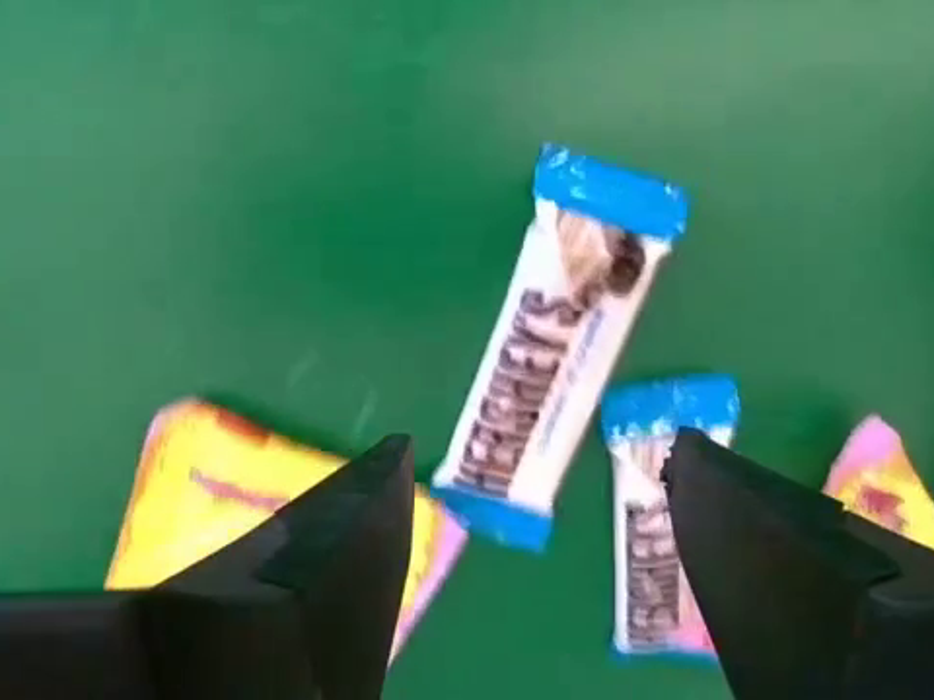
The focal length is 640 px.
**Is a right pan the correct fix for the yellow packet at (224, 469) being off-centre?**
no

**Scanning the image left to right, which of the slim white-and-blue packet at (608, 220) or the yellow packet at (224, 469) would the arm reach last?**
the slim white-and-blue packet

